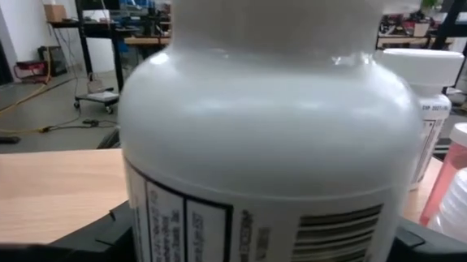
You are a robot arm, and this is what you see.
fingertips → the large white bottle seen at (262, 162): 0.068 meters
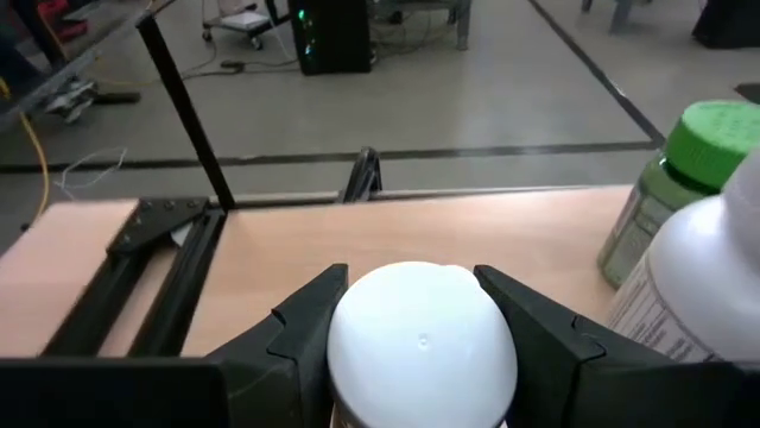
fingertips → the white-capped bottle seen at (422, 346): 0.037 meters
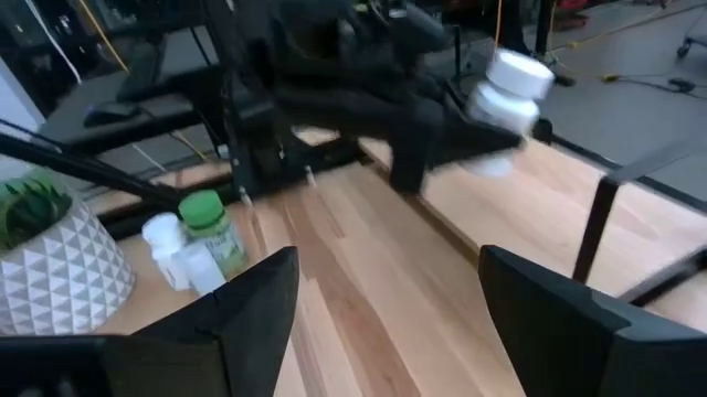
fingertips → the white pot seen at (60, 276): 0.404 meters
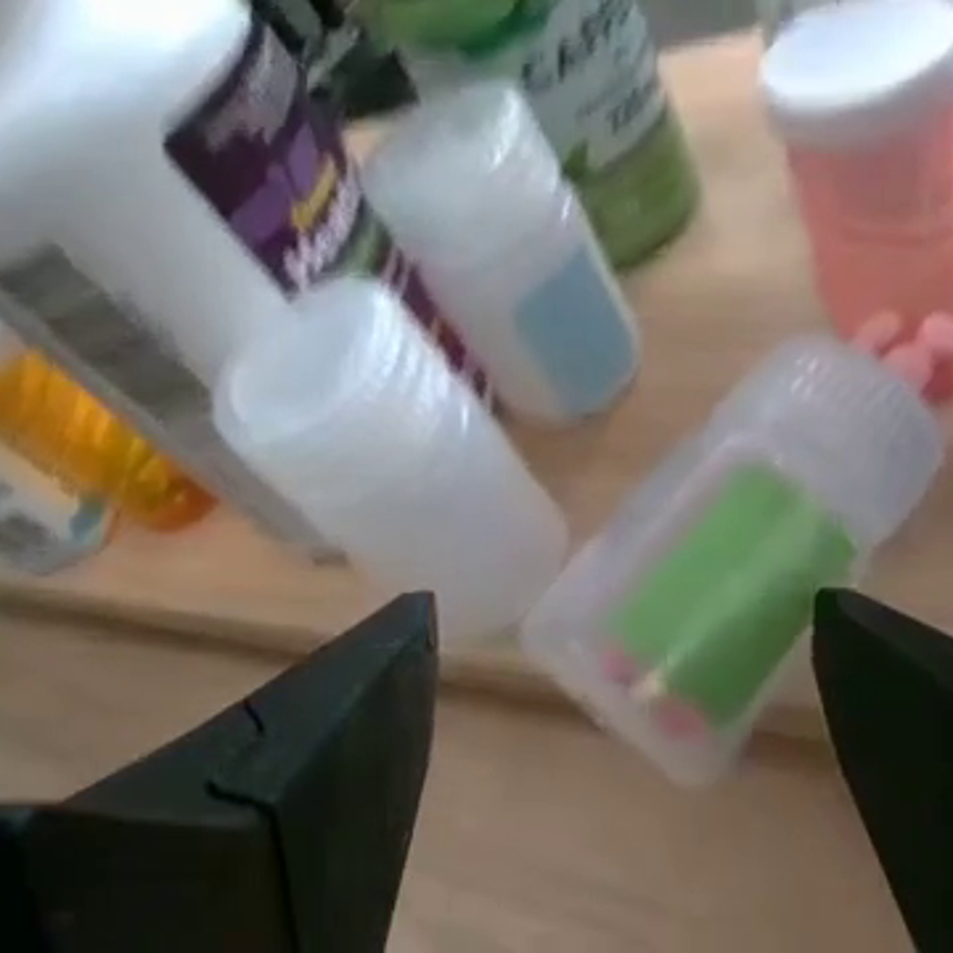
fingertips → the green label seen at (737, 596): 0.013 meters
